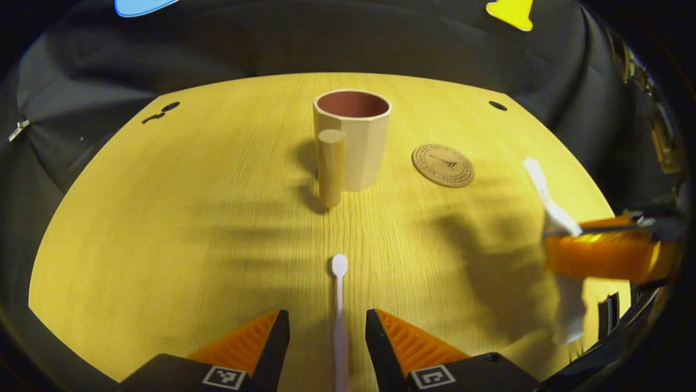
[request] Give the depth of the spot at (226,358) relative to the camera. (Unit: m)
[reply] about 0.070 metres
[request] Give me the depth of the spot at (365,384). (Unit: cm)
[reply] about 13.1 centimetres
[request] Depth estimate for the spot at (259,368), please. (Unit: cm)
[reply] about 6.7 centimetres
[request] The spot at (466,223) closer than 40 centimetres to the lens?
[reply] yes
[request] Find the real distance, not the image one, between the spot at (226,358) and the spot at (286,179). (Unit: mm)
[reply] about 230 millimetres
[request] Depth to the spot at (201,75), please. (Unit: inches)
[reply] about 18.7 inches
